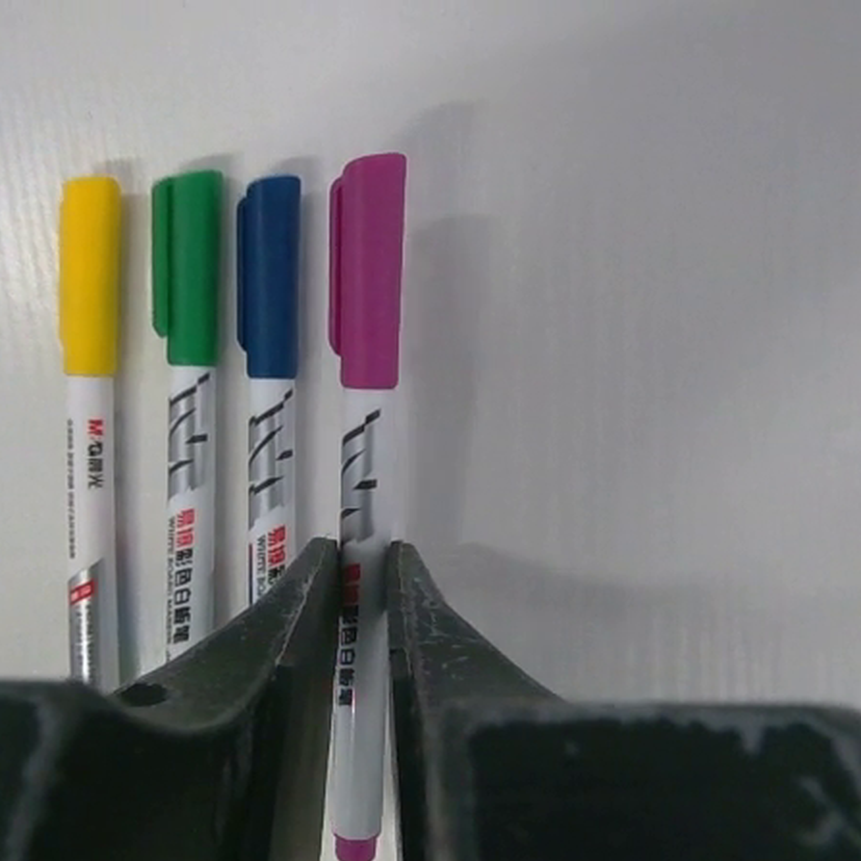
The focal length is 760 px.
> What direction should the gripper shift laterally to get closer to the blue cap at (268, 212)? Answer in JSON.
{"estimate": "left"}
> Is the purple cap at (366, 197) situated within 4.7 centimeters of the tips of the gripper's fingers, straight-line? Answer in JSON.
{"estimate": false}
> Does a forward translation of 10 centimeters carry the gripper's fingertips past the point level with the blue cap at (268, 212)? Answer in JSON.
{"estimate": true}
